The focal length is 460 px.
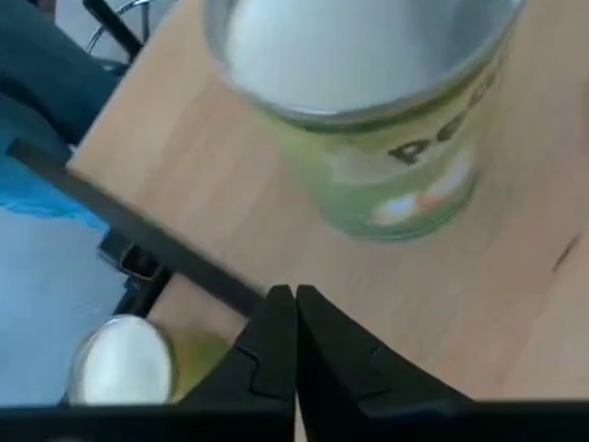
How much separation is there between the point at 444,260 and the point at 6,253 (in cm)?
173.8

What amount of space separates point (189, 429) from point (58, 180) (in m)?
0.185

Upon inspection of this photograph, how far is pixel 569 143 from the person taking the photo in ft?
1.024

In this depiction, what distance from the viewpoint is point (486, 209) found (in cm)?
31.4

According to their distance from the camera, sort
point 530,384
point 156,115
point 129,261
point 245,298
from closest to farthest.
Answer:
point 245,298
point 156,115
point 530,384
point 129,261

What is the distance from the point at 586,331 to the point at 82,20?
153.2cm

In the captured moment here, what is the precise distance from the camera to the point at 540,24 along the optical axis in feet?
1.122

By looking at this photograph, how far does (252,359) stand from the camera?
6.7 centimetres

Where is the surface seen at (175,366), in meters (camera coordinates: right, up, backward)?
(-0.065, -0.079, -0.243)

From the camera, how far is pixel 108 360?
0.249 meters

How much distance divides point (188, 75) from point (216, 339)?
0.634ft

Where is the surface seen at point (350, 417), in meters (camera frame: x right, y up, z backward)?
(0.008, -0.027, -0.063)

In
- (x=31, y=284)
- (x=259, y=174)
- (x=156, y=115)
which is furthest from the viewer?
(x=31, y=284)

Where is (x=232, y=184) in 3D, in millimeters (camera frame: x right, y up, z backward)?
(-28, 16, -202)

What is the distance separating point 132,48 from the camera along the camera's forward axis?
1254 mm

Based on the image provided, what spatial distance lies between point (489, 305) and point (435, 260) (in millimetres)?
42

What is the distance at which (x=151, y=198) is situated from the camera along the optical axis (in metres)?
0.211

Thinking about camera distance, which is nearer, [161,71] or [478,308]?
[161,71]

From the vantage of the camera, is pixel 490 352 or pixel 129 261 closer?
pixel 490 352

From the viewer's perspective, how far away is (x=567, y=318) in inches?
11.11

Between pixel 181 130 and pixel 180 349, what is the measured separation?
0.413 ft

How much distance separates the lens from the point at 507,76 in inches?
13.25
